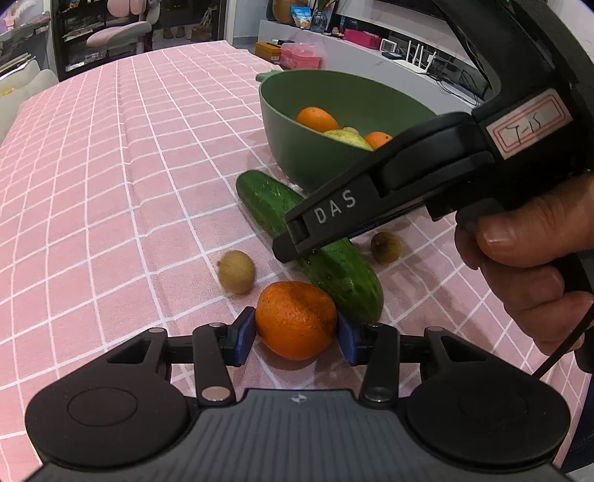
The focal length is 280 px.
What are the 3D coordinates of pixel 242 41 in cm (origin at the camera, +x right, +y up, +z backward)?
(-57.6, 213.1, -224.0)

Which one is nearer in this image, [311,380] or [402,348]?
[402,348]

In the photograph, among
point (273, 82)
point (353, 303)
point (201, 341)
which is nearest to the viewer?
point (201, 341)

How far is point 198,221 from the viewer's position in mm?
219

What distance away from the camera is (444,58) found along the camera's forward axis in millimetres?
1231

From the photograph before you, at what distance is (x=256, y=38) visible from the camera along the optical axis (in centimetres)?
226.3

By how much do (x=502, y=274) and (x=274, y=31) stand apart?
2707 mm

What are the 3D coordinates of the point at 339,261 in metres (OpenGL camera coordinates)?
(0.024, -0.009, -0.167)

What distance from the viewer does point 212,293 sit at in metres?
0.181

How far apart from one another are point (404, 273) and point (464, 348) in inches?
5.82

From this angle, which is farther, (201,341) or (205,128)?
(205,128)

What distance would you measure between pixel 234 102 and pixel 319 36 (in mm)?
1843

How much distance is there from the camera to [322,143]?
0.598ft

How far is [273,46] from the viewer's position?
1806 mm

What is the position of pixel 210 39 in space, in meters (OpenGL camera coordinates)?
(-0.984, 2.313, -2.328)

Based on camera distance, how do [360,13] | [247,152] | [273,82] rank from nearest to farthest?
[273,82]
[247,152]
[360,13]

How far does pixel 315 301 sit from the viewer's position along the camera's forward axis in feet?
0.456

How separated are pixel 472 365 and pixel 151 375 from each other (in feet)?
0.292

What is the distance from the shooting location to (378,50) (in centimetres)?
152.9

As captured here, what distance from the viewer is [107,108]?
33.6 cm

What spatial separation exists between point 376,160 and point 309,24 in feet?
7.779

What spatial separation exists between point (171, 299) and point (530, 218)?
20.0 centimetres

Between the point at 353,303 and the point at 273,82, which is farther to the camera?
the point at 273,82
